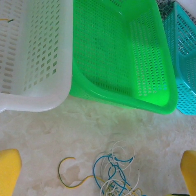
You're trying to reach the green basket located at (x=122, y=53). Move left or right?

right

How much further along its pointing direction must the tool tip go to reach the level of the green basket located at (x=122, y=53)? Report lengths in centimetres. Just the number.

36.9

